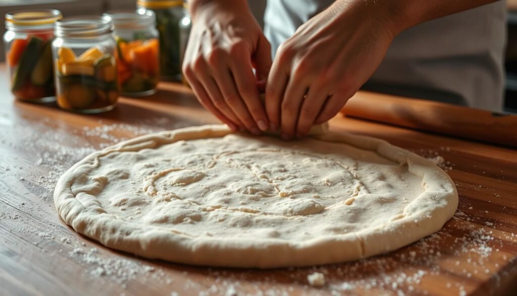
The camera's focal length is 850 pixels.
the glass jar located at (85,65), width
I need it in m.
0.081 m
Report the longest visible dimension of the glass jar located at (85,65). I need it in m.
0.127 m
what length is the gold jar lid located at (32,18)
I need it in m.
0.079 m
